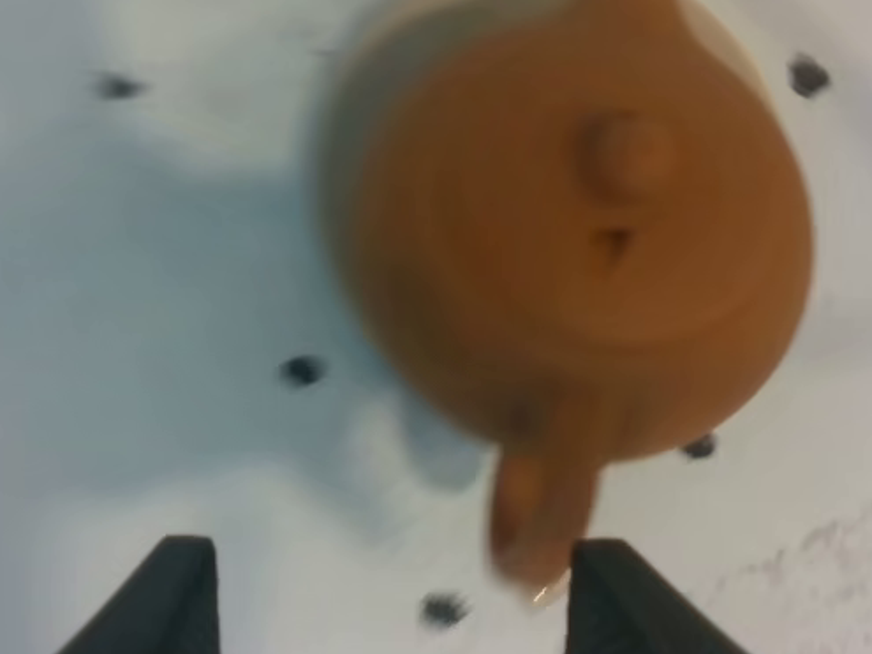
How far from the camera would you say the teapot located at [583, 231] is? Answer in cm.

Approximately 17.2 centimeters

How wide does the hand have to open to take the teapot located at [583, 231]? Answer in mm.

Approximately 79 millimeters

